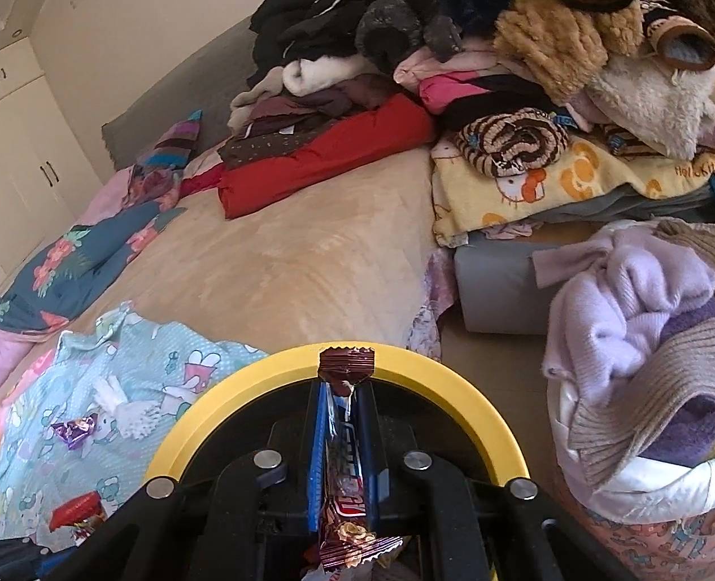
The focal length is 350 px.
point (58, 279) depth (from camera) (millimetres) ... 753
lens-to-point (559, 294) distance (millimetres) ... 408
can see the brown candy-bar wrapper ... Yes
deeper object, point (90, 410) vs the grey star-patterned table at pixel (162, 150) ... No grey star-patterned table in view
